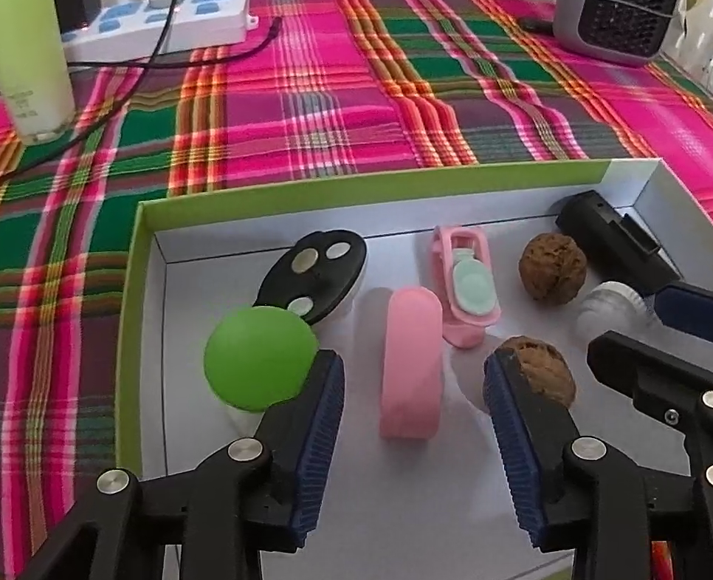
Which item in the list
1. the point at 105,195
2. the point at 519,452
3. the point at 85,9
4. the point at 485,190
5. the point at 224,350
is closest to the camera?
the point at 519,452

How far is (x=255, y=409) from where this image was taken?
11.8cm

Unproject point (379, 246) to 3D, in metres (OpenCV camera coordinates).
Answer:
(0.009, -0.018, 0.186)

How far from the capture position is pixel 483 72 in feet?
0.951

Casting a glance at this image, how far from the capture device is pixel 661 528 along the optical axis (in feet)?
0.193

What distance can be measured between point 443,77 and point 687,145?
0.628 ft

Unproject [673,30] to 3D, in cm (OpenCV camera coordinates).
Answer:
(42.1, -34.6, 42.8)

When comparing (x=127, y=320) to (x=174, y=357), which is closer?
(x=127, y=320)

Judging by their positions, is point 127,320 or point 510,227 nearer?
point 127,320

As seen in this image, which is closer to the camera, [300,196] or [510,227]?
[300,196]

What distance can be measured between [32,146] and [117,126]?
6.5 cm

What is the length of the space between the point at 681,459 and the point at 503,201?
0.435ft

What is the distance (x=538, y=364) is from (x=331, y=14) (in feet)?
1.112

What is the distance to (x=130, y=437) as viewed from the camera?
0.359 feet

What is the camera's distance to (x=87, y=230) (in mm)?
186

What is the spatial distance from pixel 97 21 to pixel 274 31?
155 mm

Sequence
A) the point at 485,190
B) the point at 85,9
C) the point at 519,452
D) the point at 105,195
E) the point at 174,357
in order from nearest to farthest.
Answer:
the point at 519,452
the point at 174,357
the point at 485,190
the point at 105,195
the point at 85,9

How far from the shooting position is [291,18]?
32.8 cm

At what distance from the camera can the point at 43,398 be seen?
14.1 cm

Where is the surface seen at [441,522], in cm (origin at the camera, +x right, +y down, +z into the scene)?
(2.4, 7.3, 12.7)

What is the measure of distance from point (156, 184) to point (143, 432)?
0.130 metres

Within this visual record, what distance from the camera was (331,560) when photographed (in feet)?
0.392

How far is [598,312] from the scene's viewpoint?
146 mm
